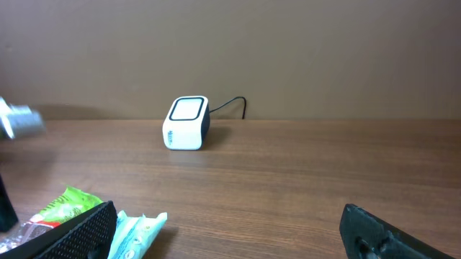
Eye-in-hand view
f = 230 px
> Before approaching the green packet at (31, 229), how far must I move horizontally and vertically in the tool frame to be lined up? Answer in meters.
Left by 0.26 meters / down by 0.17 meters
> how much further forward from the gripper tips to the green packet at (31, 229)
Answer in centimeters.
About 15 centimeters
